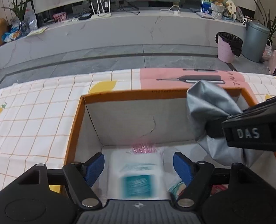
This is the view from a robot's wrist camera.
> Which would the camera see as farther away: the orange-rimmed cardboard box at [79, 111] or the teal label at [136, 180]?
teal label
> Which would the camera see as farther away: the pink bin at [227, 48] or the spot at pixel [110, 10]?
spot at pixel [110, 10]
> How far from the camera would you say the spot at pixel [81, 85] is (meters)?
0.375
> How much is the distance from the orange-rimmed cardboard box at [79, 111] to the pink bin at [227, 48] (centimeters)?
133.8
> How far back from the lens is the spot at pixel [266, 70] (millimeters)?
1185
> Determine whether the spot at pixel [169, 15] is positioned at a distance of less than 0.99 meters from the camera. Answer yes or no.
No
